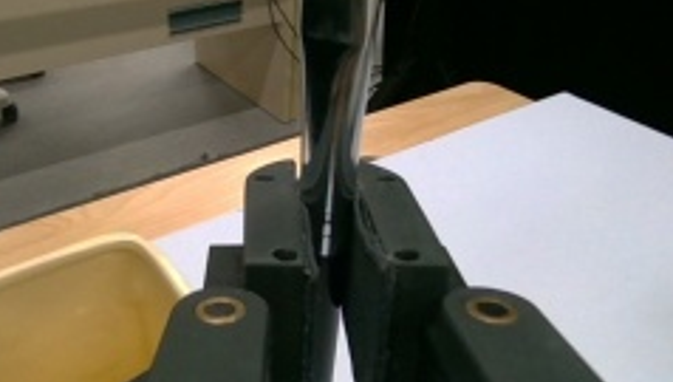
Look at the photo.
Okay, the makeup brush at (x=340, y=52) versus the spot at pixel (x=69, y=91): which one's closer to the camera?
The makeup brush at (x=340, y=52) is closest.

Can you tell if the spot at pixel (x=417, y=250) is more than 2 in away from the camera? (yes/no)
yes

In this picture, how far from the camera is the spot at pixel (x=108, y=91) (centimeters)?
195.1 cm or so.

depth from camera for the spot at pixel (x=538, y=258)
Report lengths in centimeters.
Approximately 43.9 cm.

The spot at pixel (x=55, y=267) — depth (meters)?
Its depth is about 0.234 m.

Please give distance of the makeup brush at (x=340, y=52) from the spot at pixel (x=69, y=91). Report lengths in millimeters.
Looks like 2071 mm.

